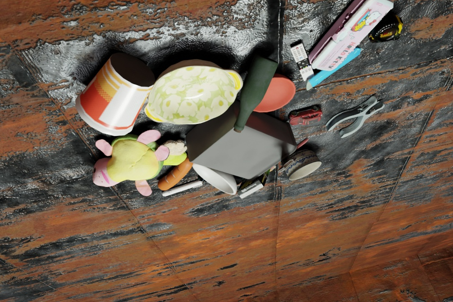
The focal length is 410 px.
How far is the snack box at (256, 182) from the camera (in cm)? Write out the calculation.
Edge pixels: (239, 197), (275, 166)
Actual span parallel to the image plane ~ 13.8 cm
Span in pixels = sqrt((275 - 239)**2 + (197 - 166)**2) = 48 px
Depth = focal length * actual span / span in pixels = 410 * 13.8 / 48 = 117.9 cm
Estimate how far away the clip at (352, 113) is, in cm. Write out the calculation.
Edge pixels: (327, 131), (381, 101)
Actual span parallel to the image plane ~ 17.1 cm
Span in pixels = sqrt((381 - 327)**2 + (131 - 101)**2) = 62 px
Depth = focal length * actual span / span in pixels = 410 * 17.1 / 62 = 113.1 cm
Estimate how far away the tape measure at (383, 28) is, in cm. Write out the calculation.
Edge pixels: (398, 15), (372, 42)
Actual span parallel to the image plane ~ 7.9 cm
Span in pixels = sqrt((398 - 372)**2 + (42 - 15)**2) = 37 px
Depth = focal length * actual span / span in pixels = 410 * 7.9 / 37 = 87.5 cm
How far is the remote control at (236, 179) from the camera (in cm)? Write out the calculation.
Edge pixels: (197, 177), (243, 181)
Actual span parallel to the image plane ~ 14.5 cm
Span in pixels = sqrt((243 - 197)**2 + (181 - 177)**2) = 46 px
Depth = focal length * actual span / span in pixels = 410 * 14.5 / 46 = 129.2 cm
